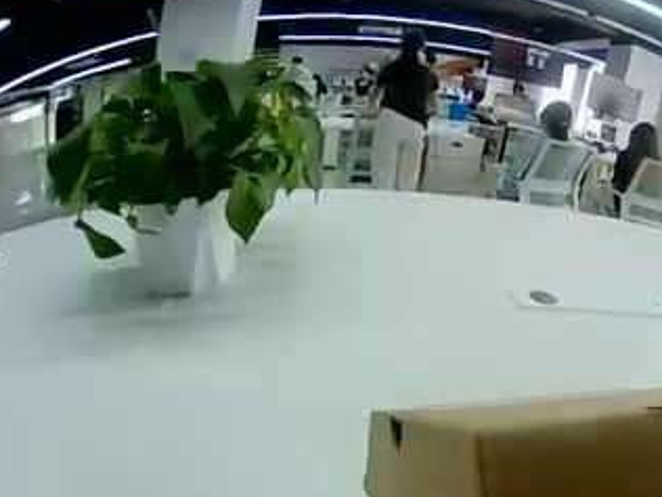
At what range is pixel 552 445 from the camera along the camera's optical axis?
2.49 inches

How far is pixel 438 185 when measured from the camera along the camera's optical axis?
2996 millimetres

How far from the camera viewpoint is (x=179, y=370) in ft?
1.343

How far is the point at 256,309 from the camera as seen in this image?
1.693ft

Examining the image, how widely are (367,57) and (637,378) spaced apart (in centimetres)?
654.0

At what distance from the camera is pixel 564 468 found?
6.1 centimetres

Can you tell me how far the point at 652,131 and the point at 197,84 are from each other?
3.137 metres

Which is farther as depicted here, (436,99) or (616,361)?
(436,99)

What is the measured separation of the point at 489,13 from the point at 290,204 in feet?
19.361

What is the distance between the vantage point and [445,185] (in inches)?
117.81

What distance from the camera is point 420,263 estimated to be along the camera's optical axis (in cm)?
64.2

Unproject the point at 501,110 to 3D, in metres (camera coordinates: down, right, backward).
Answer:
(-1.097, 1.167, -3.059)

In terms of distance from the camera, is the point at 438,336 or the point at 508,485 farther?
the point at 438,336

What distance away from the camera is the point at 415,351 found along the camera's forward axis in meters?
0.426

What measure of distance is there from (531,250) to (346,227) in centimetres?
33.1

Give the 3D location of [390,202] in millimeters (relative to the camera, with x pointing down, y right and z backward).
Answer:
(-102, 127, -977)

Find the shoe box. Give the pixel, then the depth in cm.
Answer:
(633, 485), 5.9 cm

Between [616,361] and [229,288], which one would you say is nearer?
[616,361]
